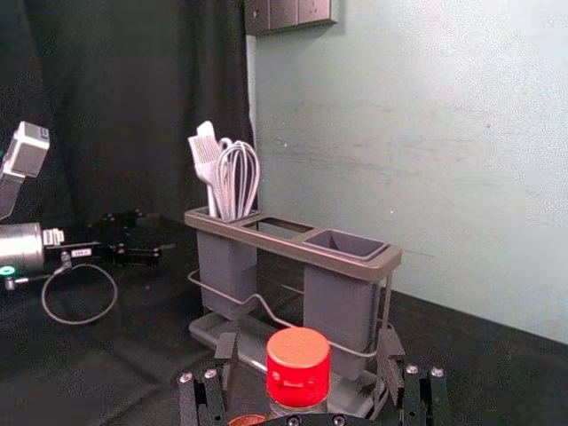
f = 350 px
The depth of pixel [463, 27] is sixty-six centimetres.
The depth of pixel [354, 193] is eighty-eight centimetres.
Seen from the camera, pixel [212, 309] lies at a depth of forty-one centimetres.
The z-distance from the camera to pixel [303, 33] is eighty-six centimetres.
